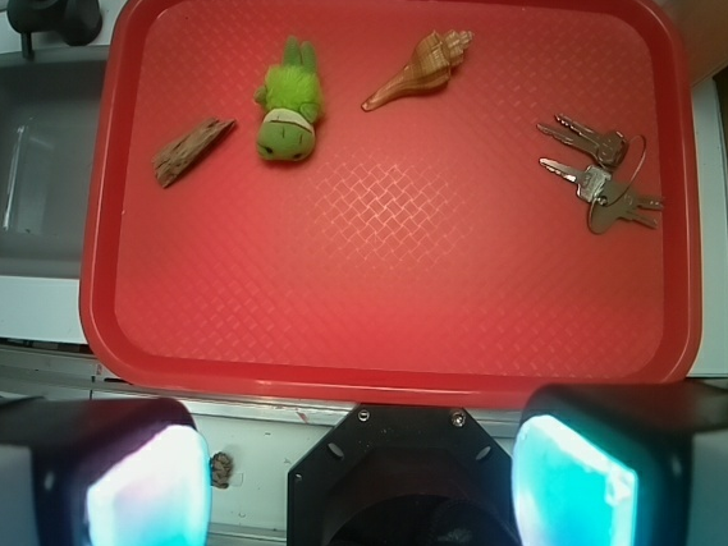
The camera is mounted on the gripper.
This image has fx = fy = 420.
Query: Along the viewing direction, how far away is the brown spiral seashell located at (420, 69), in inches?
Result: about 11.0in
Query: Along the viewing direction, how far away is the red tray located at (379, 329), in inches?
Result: about 11.1in
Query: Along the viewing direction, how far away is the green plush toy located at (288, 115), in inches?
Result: about 10.6in
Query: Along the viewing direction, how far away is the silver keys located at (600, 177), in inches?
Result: about 11.3in
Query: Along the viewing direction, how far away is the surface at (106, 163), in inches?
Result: about 11.2in
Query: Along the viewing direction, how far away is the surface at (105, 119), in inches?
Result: about 11.4in
